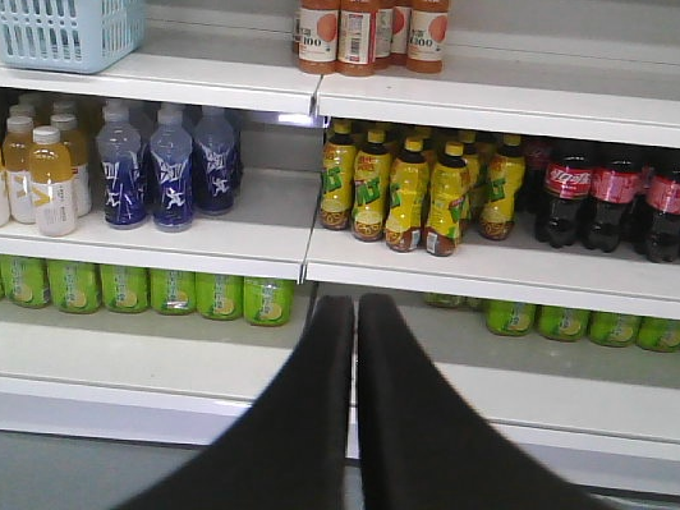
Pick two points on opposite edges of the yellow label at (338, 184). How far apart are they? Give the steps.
Physical span ≈ 10.6 cm
Opposite edges: (337, 212), (340, 145)
Span in pixels = √((340 - 337)² + (212 - 145)²) = 67 px
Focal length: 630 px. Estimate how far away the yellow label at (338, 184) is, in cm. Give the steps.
Distance = focal length × physical span / span in pixels = 630 × 10.6 / 67 = 99.7 cm
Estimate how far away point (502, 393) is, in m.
1.001
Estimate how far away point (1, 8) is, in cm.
82.5
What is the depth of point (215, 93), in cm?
86.4
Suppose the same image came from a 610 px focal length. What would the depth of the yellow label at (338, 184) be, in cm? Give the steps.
Distance = focal length × physical span / span in pixels = 610 × 10.6 / 67 = 96.5 cm
